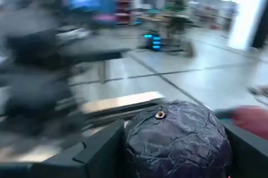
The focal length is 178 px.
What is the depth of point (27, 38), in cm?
20.6
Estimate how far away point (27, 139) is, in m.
0.206
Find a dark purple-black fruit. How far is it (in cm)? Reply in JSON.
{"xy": [173, 145], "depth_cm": 7.4}
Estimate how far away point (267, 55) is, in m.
5.040
